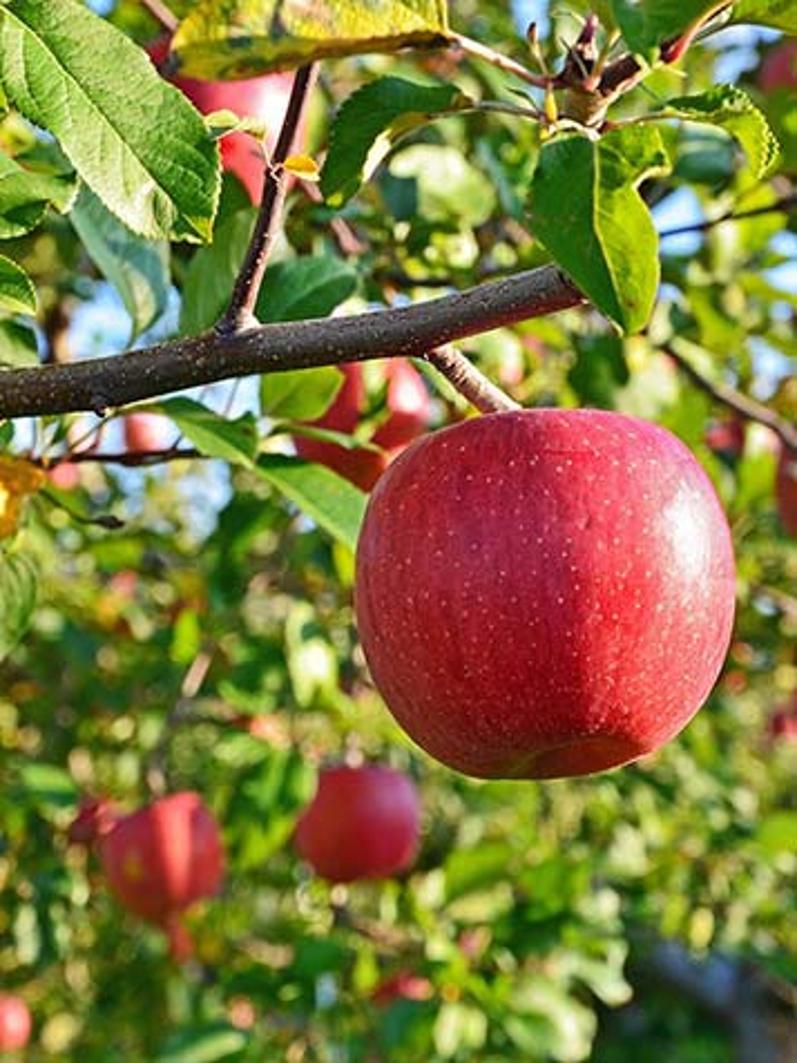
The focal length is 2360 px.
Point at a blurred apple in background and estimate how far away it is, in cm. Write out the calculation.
Location: (244, 106)
Endpoints: (166, 36), (269, 150)
Apparent size = sqrt((269 - 166)**2 + (150 - 36)**2) = 154 px
True size ~ 5.3 cm
Depth = focal length * true size / apparent size = 2360 * 5.3 / 154 = 81.2 cm
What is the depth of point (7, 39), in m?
0.52
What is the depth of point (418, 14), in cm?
54.9
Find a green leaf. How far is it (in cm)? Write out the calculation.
Location: (601, 217)
Endpoints: (586, 137), (626, 331)
Apparent size = sqrt((626 - 586)**2 + (331 - 137)**2) = 198 px
True size ~ 4.4 cm
Depth = focal length * true size / apparent size = 2360 * 4.4 / 198 = 52.4 cm
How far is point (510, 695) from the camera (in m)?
0.57
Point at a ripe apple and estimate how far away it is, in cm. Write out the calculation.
Location: (543, 592)
Endpoints: (369, 664), (722, 512)
Apparent size = sqrt((722 - 369)**2 + (664 - 512)**2) = 384 px
True size ~ 9.4 cm
Depth = focal length * true size / apparent size = 2360 * 9.4 / 384 = 57.8 cm
